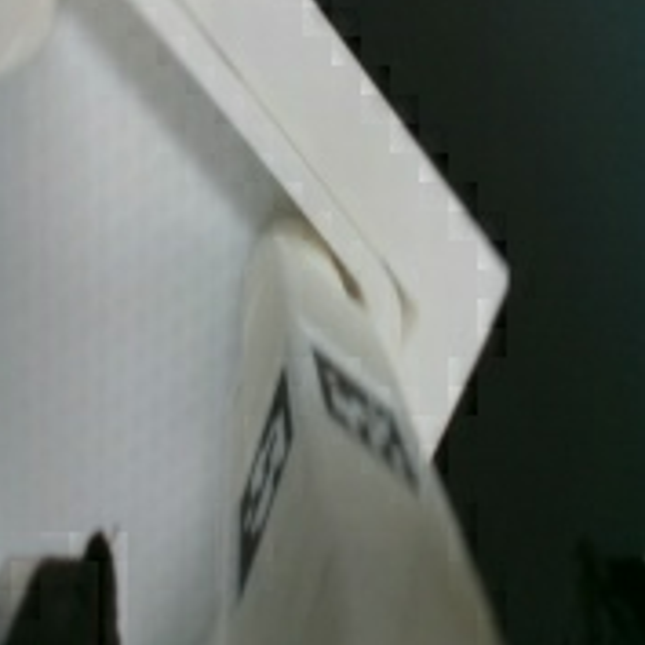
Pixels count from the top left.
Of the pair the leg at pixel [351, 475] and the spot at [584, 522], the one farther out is the spot at [584, 522].
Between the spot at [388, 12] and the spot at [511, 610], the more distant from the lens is the spot at [511, 610].
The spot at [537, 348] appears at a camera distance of 21.4 cm.
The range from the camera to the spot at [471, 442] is 21.6 cm.
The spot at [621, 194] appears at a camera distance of 20.9 cm.
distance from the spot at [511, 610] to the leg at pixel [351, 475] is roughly 16.6 cm
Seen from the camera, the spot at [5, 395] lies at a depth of 18.3 cm.
